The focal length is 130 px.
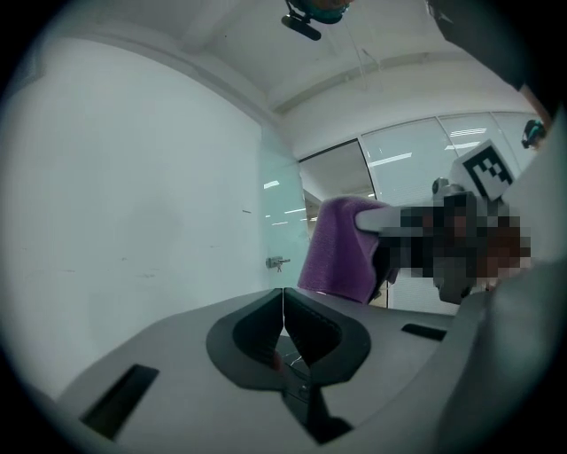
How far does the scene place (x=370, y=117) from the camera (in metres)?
1.24

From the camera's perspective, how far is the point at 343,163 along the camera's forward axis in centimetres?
202.1

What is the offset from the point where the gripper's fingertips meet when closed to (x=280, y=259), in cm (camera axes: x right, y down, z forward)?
(-2.0, 20.1, 87.4)

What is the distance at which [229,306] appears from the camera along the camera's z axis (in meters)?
0.07

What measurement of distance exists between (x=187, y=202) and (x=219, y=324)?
81.9 cm

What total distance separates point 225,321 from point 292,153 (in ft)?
6.45

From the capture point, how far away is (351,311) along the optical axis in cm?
6.6

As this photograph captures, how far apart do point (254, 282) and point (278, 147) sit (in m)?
1.46

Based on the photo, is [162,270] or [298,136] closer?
[162,270]

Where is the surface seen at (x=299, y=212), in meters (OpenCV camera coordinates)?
(0.214, -0.157, 1.587)

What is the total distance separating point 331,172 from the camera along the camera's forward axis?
2.31 meters

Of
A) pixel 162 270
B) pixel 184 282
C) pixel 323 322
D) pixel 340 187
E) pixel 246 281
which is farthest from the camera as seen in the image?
pixel 340 187

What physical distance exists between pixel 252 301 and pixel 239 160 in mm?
1129

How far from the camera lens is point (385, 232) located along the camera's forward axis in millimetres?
123

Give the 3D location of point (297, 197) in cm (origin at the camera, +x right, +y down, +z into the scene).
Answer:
(18.5, -34.3, 159.7)

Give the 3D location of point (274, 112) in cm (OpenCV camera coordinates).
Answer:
(-13.4, -195.0, 189.5)

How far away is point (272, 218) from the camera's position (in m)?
1.21

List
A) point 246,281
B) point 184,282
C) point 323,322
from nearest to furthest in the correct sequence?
point 323,322 → point 184,282 → point 246,281

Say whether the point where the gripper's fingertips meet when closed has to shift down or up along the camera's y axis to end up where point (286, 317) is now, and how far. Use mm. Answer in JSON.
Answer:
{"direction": "down", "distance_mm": 21}

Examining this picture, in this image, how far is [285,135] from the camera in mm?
1929

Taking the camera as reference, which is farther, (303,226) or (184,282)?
(303,226)

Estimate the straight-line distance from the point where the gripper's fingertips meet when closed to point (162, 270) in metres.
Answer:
0.75

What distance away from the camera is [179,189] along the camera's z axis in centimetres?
63.5

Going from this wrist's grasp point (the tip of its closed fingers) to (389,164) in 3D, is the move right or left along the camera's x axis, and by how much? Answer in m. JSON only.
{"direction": "right", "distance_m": 1.135}

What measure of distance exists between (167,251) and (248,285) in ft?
1.89

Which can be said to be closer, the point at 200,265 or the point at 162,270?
the point at 162,270

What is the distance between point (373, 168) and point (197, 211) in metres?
1.65
